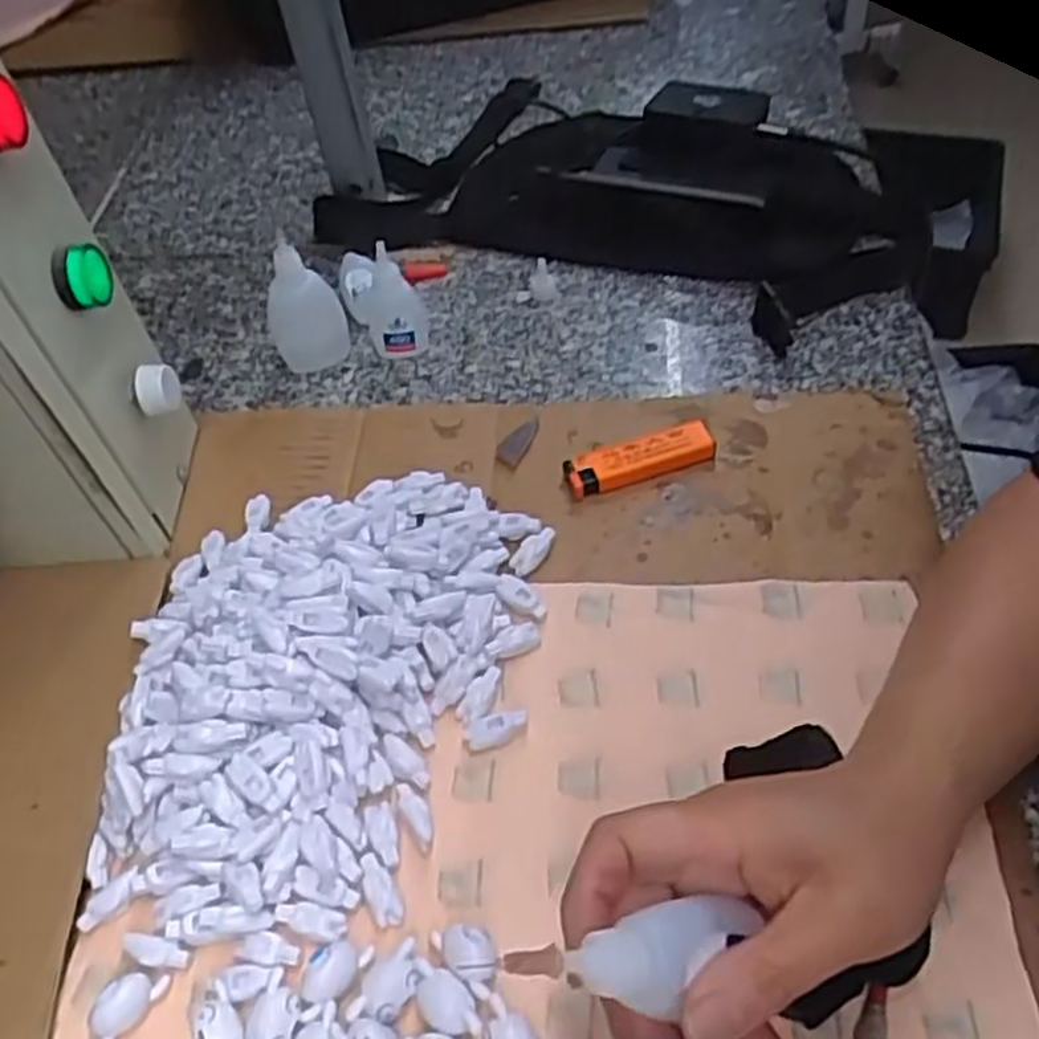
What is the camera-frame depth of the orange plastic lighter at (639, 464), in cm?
50.9
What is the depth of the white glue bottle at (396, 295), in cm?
58.2
